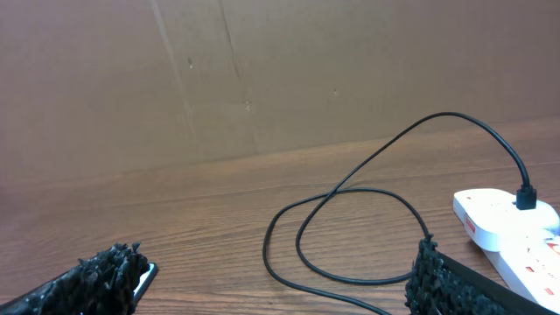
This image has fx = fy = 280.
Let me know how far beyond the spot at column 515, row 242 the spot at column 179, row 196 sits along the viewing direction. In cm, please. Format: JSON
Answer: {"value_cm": 30.1}
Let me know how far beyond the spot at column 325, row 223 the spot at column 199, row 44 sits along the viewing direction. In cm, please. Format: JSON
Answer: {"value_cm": 19.0}
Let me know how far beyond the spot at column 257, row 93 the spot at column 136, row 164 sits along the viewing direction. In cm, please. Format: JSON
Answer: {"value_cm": 12.6}
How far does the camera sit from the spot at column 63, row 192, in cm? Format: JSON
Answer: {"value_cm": 70.5}
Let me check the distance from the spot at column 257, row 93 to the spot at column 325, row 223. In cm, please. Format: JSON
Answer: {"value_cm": 33.0}
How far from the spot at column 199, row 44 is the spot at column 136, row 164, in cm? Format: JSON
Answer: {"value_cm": 35.7}
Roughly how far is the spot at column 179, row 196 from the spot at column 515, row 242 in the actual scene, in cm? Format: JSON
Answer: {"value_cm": 50.9}
